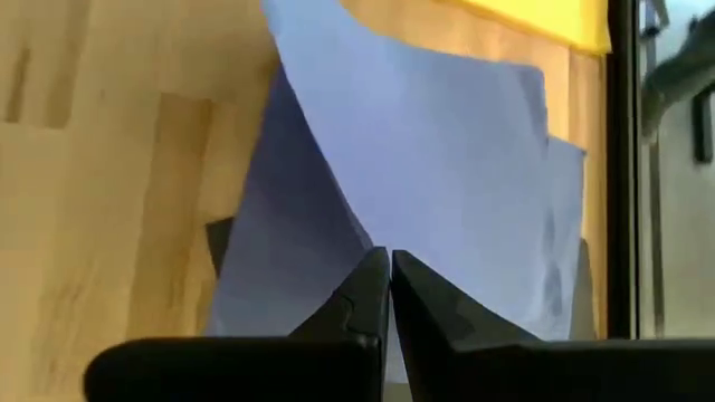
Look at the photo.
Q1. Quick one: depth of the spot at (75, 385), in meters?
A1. 0.195 m

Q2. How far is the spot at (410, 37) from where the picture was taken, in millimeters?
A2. 292 mm

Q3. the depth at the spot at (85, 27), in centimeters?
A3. 21.1 cm

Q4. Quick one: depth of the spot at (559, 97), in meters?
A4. 0.346 m

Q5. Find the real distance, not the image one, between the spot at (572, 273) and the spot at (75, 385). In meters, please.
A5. 0.380 m

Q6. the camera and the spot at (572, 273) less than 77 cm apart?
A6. yep

